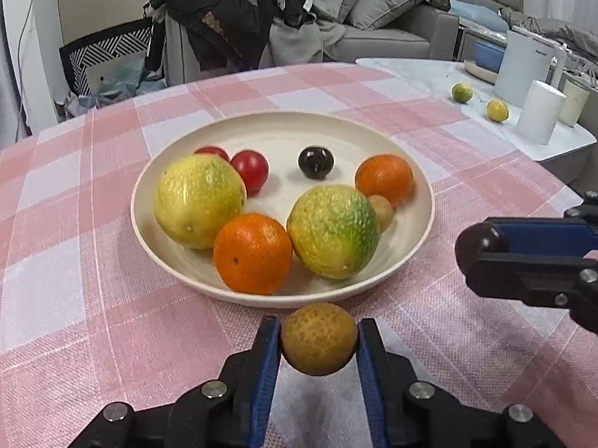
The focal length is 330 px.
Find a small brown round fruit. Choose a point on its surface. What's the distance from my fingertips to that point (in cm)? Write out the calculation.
Where the fingertips would meet: at (318, 329), depth ≈ 13.1 cm
Small brown round fruit: at (319, 337), depth ≈ 11.5 cm
Forward = object depth - fingertip depth = 11.5 - 13.1 = -1.6 cm
Right of the fingertips ≈ 0.0 cm
Down from the fingertips ≈ -0.1 cm
Straight-line distance = sqrt(forward^2 + right^2 + down^2) = sqrt((-1.6)^2 + 0.0^2 + (-0.1)^2) = 1.6 cm
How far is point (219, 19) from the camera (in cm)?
94.1
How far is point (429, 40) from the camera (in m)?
1.613
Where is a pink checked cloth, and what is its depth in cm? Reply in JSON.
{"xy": [59, 320], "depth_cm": 17.0}
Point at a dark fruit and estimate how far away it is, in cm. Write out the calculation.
Pixel: (316, 160)
Opposite edges: (298, 163), (333, 163)
Apparent span = 333 - 298 = 35 px
True span ≈ 3.0 cm
Distance = focal length * true span / apparent span = 330 * 3.0 / 35 = 28.3 cm
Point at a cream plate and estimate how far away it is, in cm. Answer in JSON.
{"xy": [280, 136], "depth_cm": 32.5}
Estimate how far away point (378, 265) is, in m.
0.217
